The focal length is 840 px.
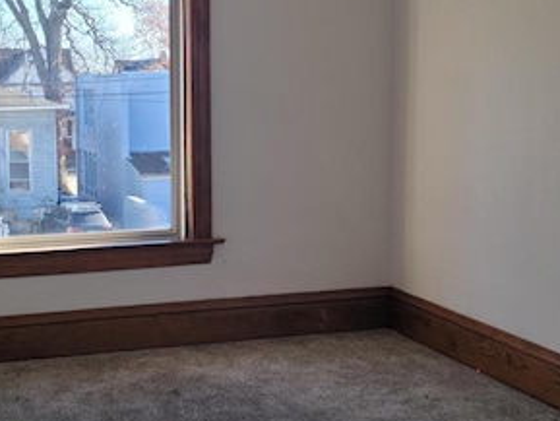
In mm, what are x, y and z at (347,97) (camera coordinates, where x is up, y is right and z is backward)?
(622, 369, -4647)

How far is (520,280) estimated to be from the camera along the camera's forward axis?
12.7 ft

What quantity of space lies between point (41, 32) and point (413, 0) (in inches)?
77.3

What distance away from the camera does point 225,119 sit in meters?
4.40

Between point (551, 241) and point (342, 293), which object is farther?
point (342, 293)

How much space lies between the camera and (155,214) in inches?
174

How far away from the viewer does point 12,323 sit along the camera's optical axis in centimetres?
410

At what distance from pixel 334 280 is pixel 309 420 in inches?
53.2

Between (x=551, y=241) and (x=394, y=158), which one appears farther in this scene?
(x=394, y=158)

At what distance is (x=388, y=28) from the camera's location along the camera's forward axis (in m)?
4.68

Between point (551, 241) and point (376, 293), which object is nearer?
point (551, 241)

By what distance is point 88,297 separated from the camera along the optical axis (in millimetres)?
4235

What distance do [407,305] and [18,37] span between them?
8.18 feet

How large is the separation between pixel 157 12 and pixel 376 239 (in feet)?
5.75

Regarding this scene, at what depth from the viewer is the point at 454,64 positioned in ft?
13.8

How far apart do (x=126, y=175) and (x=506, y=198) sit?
1877 mm

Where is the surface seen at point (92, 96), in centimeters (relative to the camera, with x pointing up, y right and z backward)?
(59, -97, -421)

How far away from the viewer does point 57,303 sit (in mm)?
4178

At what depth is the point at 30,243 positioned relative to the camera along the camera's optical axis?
4179 mm

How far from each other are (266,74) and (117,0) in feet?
2.88

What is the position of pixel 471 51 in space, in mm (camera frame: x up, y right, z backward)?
(763, 909, -4071)
